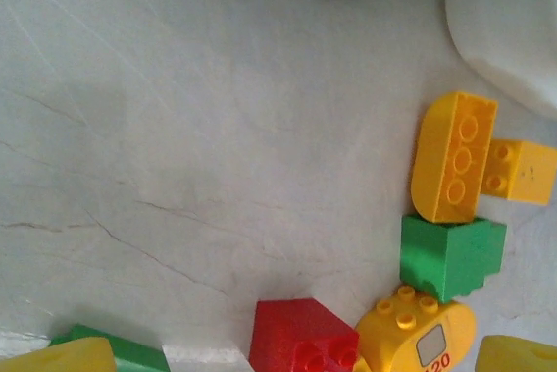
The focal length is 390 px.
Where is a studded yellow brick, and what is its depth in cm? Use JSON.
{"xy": [416, 338], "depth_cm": 19.0}
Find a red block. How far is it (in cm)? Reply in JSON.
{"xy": [302, 354], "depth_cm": 15.0}
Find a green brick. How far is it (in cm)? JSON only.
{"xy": [143, 371], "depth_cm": 14.4}
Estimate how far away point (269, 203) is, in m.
0.172
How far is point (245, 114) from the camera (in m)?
0.158
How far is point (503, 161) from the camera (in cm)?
20.3
